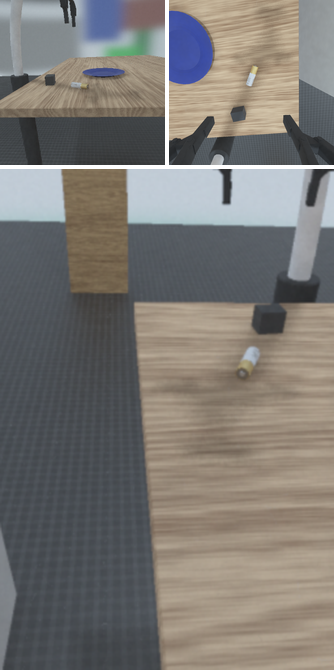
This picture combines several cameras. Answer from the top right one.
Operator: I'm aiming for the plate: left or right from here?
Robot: Left, judging by the image.
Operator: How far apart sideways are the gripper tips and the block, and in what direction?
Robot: My estimate is 0.044 m left.
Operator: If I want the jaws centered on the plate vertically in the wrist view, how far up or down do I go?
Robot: It's 0.102 m up.
